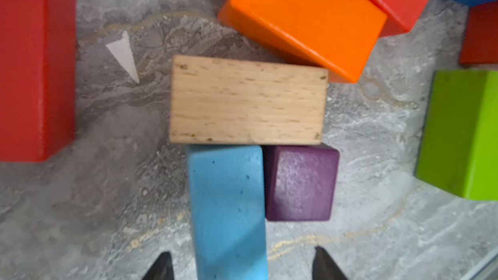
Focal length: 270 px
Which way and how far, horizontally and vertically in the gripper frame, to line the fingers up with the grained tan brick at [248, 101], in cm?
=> right by 0.2, then up by 4.6
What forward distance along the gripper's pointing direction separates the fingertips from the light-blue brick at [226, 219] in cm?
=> 1.0
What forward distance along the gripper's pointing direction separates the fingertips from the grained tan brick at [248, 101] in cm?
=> 2.5
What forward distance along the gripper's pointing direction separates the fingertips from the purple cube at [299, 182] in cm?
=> 2.1
